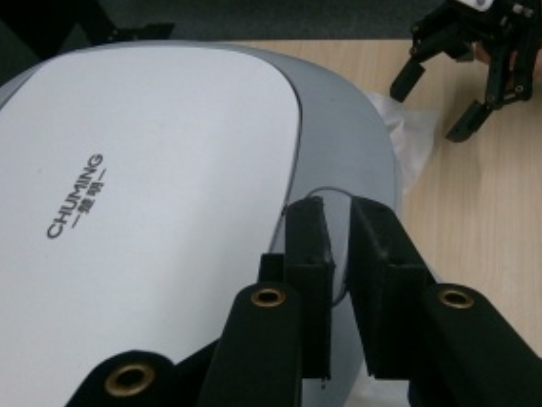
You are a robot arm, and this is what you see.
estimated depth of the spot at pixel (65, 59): 21 centimeters
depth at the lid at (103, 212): 16 centimeters
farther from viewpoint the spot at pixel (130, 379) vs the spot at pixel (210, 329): the spot at pixel (210, 329)
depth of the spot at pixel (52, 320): 14 centimeters
